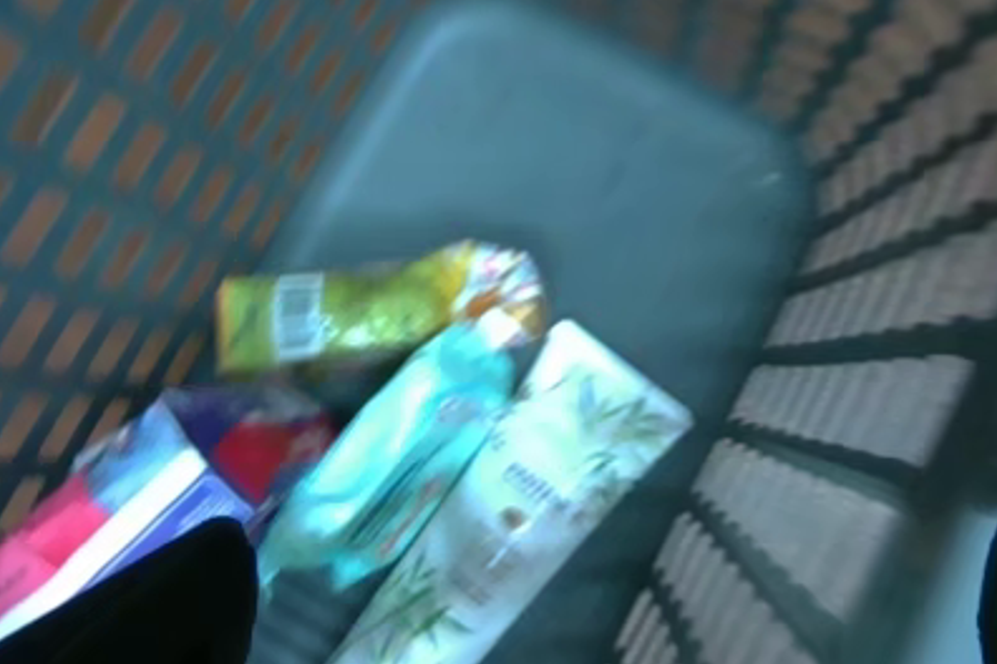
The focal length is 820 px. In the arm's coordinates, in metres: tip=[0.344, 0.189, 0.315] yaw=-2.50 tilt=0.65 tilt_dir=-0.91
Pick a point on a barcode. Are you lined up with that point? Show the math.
Barcode: pixel (295, 298)
Spot straight below the gripper: (611, 467)
Gap right in the image ≈ -0.134 m
Gap up in the image ≈ 0.069 m
Image right, in the arm's axes = (cos(yaw), sin(yaw)) = (cos(-2.50), sin(-2.50)) = (-0.801, -0.598)
Image up, in the arm's axes = (-sin(yaw), cos(yaw)) = (0.598, -0.801)
Move = gap right * image right + gap up * image up = -0.134 * (-0.801, -0.598) + 0.069 * (0.598, -0.801) = (0.149, 0.025) m
Target = tip + move = (0.344, 0.189) + (0.149, 0.025) = (0.493, 0.214) m
Length of the move = sqrt(0.149^2 + 0.025^2) = 0.151 m
Lined up (within 0.02 m)? 0.151 >= 0.02, so no
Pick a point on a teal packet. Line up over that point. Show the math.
Teal packet: pixel (358, 509)
Spot straight below the gripper: (611, 467)
Gap right in the image ≈ -0.100 m
Gap up in the image ≈ -0.017 m
Image right, in the arm's axes = (cos(yaw), sin(yaw)) = (cos(-2.50), sin(-2.50)) = (-0.801, -0.598)
Image up, in the arm's axes = (-sin(yaw), cos(yaw)) = (0.598, -0.801)
Move = gap right * image right + gap up * image up = -0.100 * (-0.801, -0.598) + (-0.017) * (0.598, -0.801) = (0.070, 0.073) m
Target = tip + move = (0.344, 0.189) + (0.070, 0.073) = (0.414, 0.262) m
Length of the move = sqrt(0.070^2 + 0.073^2) = 0.101 m
Lined up before moving (within 0.02 m)? 0.101 >= 0.02, so no
